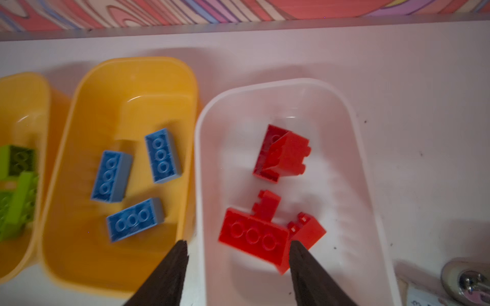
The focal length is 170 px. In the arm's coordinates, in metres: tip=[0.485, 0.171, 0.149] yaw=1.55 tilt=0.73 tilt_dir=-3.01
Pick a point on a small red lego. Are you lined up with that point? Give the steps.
Small red lego: pixel (257, 237)
Spot straight below the gripper: (245, 227)
Error right in the picture ≈ 0.012 m
Error up in the picture ≈ -0.009 m
Picture right, in the arm's axes = (cos(yaw), sin(yaw)) = (cos(1.55), sin(1.55)) = (0.021, 1.000)
Picture up, in the arm's axes = (-sin(yaw), cos(yaw)) = (-1.000, 0.021)
Move = error right × picture right + error up × picture up = 0.012 × (0.021, 1.000) + (-0.009) × (-1.000, 0.021) = (0.009, 0.012) m
New position = tip + move = (0.485, 0.171) + (0.009, 0.012) = (0.494, 0.183) m
Length of the move = √(0.009² + 0.012²) = 0.015 m
Lined up (within 0.02 m)? 0.015 < 0.02, so yes
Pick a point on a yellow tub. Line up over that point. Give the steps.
Yellow tub: pixel (135, 97)
Spot straight below the gripper: (245, 227)
Error right in the picture ≈ -0.173 m
Error up in the picture ≈ 0.172 m
Picture right, in the arm's axes = (cos(yaw), sin(yaw)) = (cos(1.55), sin(1.55)) = (0.021, 1.000)
Picture up, in the arm's axes = (-sin(yaw), cos(yaw)) = (-1.000, 0.021)
Move = error right × picture right + error up × picture up = -0.173 × (0.021, 1.000) + 0.172 × (-1.000, 0.021) = (-0.176, -0.169) m
New position = tip + move = (0.485, 0.171) + (-0.176, -0.169) = (0.309, 0.002) m
Length of the move = √((-0.176)² + (-0.169)²) = 0.244 m
Lined up before moving (within 0.02 m)? 0.244 ≥ 0.02, so no
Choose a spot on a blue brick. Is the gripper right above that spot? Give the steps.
Blue brick: pixel (140, 217)
Spot straight below the gripper: (245, 227)
Error right in the picture ≈ -0.132 m
Error up in the picture ≈ 0.005 m
Picture right, in the arm's axes = (cos(yaw), sin(yaw)) = (cos(1.55), sin(1.55)) = (0.021, 1.000)
Picture up, in the arm's axes = (-sin(yaw), cos(yaw)) = (-1.000, 0.021)
Move = error right × picture right + error up × picture up = -0.132 × (0.021, 1.000) + 0.005 × (-1.000, 0.021) = (-0.008, -0.132) m
New position = tip + move = (0.485, 0.171) + (-0.008, -0.132) = (0.477, 0.039) m
Length of the move = √((-0.008)² + (-0.132)²) = 0.132 m
Lined up (within 0.02 m)? 0.132 ≥ 0.02, so no
